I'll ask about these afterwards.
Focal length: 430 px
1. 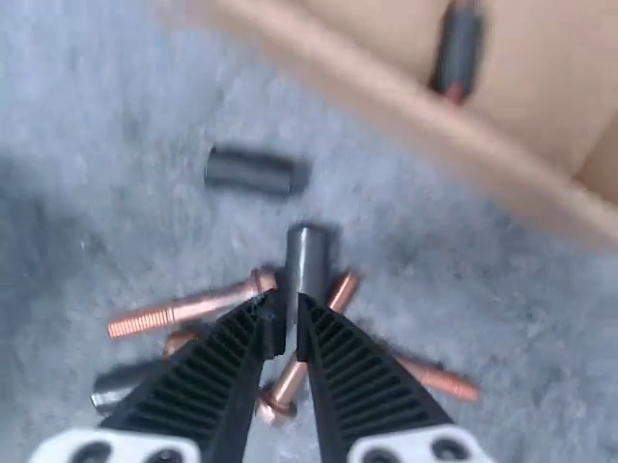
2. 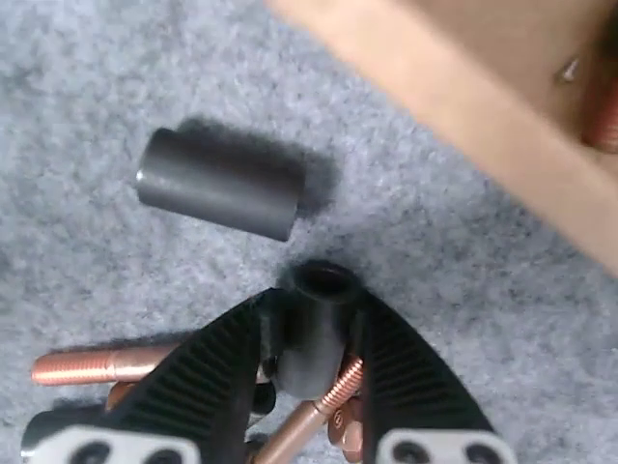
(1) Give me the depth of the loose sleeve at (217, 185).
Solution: 9.3 cm
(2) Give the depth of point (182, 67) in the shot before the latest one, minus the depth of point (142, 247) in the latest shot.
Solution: 6.3 cm
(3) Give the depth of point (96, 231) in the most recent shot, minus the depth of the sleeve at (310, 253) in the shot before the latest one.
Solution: -6.1 cm
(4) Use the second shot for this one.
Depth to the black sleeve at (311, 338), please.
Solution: 10.7 cm
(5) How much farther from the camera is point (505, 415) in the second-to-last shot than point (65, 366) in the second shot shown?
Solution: 8.3 cm
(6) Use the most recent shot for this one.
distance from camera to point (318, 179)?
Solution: 10.8 cm
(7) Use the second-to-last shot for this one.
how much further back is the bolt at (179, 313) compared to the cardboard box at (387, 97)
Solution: 5.7 cm
